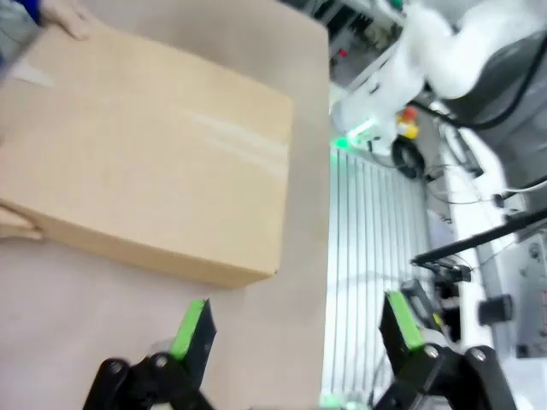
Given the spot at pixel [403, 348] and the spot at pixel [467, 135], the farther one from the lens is the spot at pixel [467, 135].
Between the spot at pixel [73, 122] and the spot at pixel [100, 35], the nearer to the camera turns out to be the spot at pixel [73, 122].
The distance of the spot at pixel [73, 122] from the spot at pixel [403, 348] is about 323 mm.
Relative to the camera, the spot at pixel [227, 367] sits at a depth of 344 mm.
